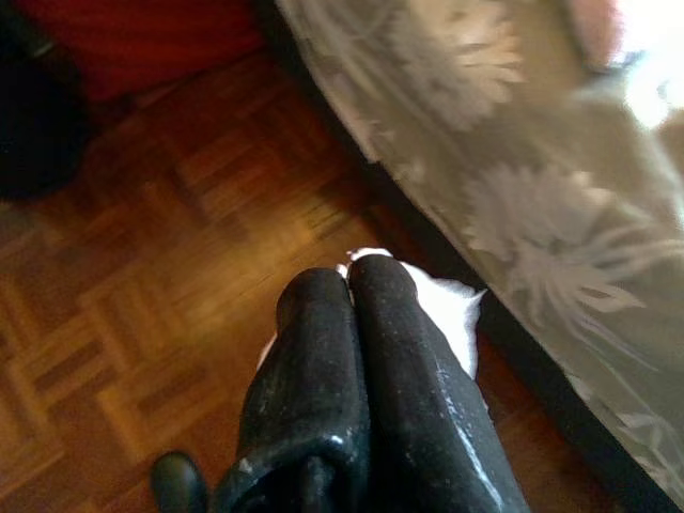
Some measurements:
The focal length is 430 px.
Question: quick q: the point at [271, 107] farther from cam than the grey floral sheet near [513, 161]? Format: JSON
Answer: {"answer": true}

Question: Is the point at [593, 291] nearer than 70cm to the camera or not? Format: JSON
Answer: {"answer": true}

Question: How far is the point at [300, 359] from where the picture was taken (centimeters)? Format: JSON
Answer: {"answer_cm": 6}

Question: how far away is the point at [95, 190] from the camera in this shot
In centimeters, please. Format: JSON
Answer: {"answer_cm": 81}

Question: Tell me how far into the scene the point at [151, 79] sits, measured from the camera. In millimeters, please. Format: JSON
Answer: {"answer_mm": 809}

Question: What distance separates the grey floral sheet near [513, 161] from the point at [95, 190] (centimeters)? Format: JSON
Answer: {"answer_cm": 76}

